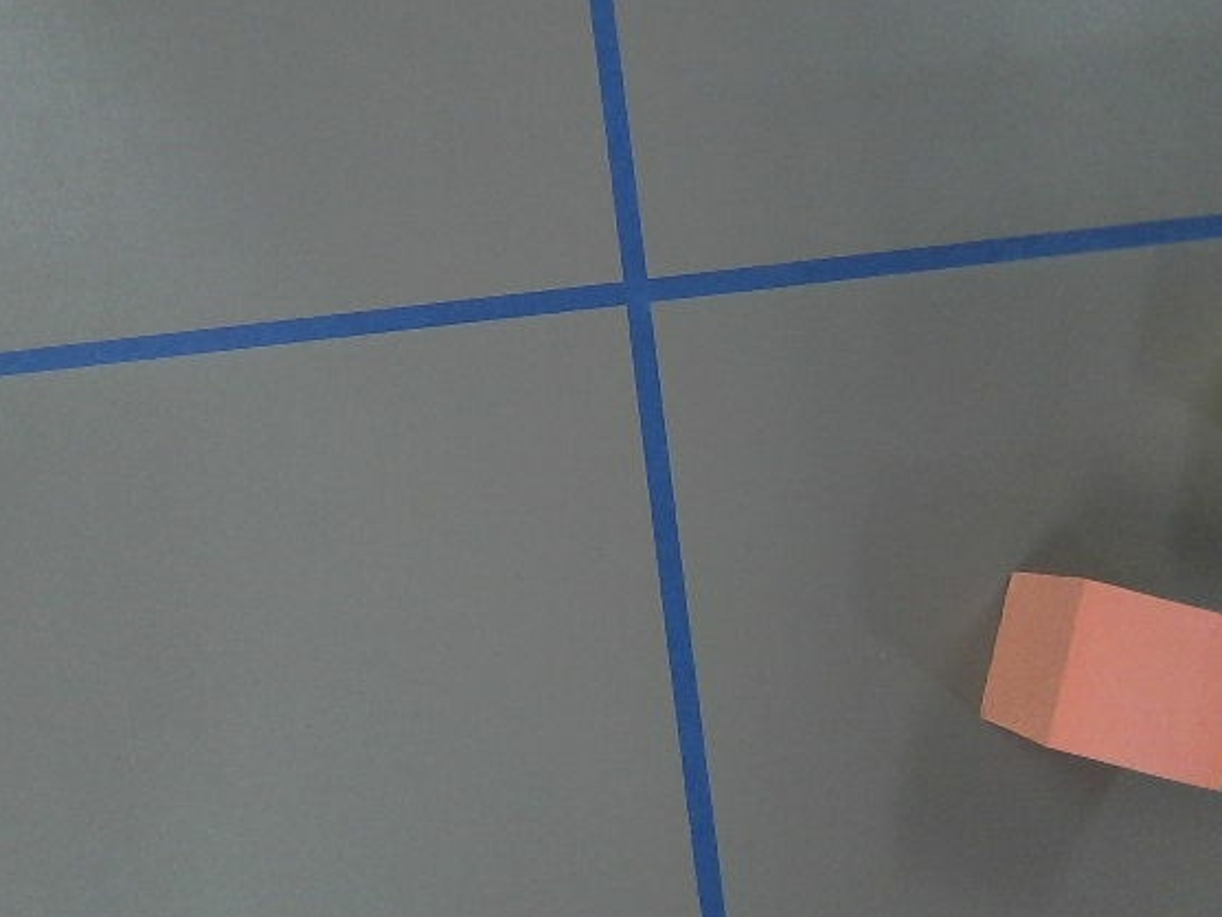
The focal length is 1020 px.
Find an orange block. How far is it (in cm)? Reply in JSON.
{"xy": [1117, 681], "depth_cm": 34.6}
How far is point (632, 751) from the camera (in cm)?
41.3
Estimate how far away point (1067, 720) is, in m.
0.34
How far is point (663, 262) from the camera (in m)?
0.42
